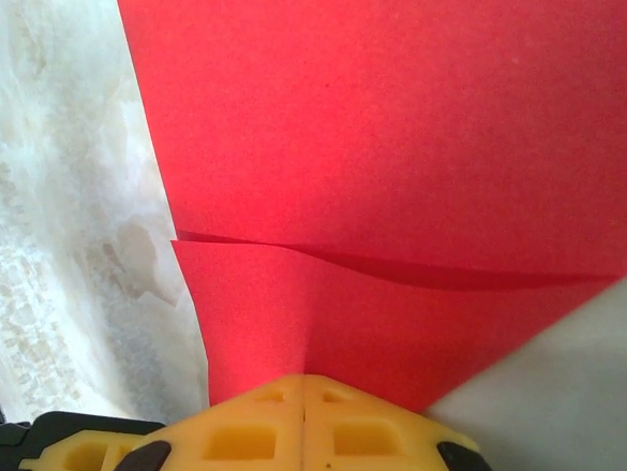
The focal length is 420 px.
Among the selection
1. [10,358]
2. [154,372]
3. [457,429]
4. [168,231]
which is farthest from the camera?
[10,358]

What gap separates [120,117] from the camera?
11.5 centimetres

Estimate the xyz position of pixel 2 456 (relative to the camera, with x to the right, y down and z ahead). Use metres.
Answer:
(-0.081, 0.058, 0.107)

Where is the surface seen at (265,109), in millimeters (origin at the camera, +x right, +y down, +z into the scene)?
(-9, -23, 78)

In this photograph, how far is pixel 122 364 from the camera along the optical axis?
0.561 ft

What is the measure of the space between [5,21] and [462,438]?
19.7cm

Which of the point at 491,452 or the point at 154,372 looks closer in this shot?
the point at 491,452

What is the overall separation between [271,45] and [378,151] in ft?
0.09

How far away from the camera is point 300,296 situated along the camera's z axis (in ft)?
0.27

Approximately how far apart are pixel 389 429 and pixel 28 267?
23.6 cm

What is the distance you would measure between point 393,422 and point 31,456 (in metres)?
0.10

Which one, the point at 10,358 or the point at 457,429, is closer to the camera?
the point at 457,429

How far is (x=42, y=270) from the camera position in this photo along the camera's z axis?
21.4 centimetres

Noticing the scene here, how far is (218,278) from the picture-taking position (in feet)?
0.33

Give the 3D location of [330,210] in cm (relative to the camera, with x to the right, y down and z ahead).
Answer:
(0.3, -0.4, 7.2)

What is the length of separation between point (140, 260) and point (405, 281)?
0.10 meters

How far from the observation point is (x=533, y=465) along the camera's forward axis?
0.06 meters

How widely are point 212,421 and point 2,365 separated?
17.93 inches

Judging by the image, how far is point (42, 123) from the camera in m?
0.16

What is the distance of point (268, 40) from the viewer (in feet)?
0.24

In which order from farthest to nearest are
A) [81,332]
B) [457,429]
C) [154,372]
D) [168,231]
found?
[81,332], [154,372], [168,231], [457,429]

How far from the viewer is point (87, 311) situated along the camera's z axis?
182 mm

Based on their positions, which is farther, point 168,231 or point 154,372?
point 154,372
